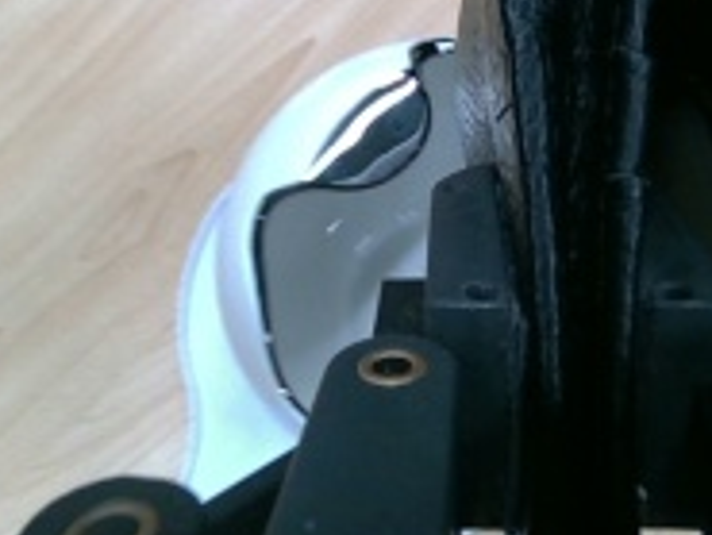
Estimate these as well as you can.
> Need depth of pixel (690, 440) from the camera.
Somewhere near 3 in.
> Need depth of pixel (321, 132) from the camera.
Somewhere near 9 in.
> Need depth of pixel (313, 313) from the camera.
Somewhere near 9 in.
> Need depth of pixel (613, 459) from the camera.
Somewhere near 3 in.
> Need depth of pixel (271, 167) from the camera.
Somewhere near 9 in.
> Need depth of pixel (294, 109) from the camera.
Somewhere near 9 in.
